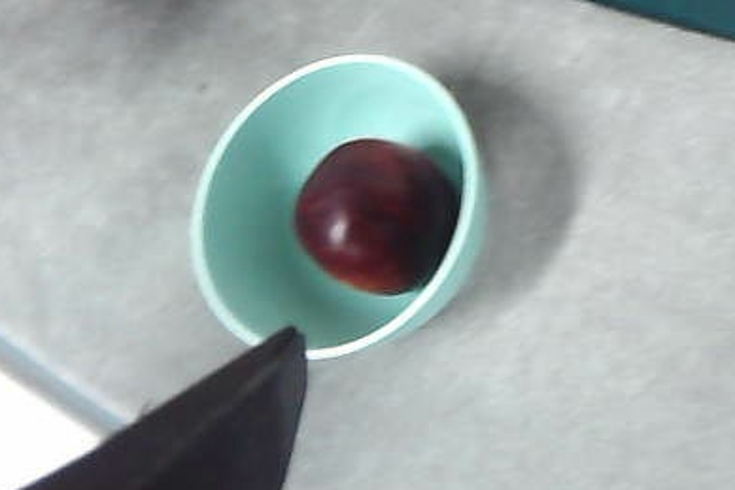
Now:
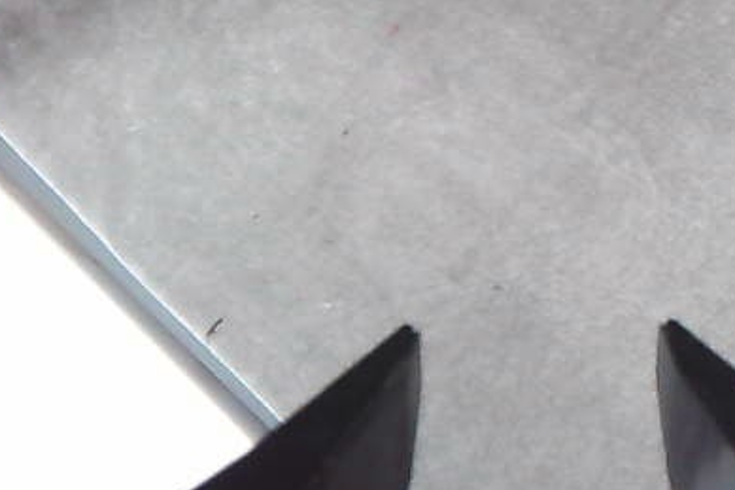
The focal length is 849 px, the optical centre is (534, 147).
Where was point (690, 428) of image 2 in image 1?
on the gripper
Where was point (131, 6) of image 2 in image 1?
[25, 146]
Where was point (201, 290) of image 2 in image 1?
[126, 382]
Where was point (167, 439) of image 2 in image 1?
out of view
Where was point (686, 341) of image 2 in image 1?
on the gripper
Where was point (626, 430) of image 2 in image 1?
[494, 420]
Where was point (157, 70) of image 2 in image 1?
[58, 199]
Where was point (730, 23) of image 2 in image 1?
[528, 69]
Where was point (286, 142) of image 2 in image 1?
[179, 239]
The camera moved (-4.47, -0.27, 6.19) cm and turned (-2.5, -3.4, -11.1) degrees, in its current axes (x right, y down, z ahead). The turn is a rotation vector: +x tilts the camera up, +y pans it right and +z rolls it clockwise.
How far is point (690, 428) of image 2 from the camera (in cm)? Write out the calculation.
In image 1: it moves with the camera, so can't triangulate
Depth by eye ≈ 10.1 cm
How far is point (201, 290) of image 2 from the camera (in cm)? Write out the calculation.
In image 1: (126, 382)
Lens distortion: small
Without the rotation = (126, 382) rotated by (2.5, 3.4, 11.1) degrees = (157, 262)
Parallax in x = 157 − 201 = -44 px
Pixels from centre = 157 − 534 = -377 px
Depth = (focal length × move right − pixels from centre × move ahead) / parallax = (849 × (-4.47) − (-377) × 6.19) / (-44) = (-3795.03 − (-2333.63)) / (-44) = -1461.4 / (-44) = 33.2 cm
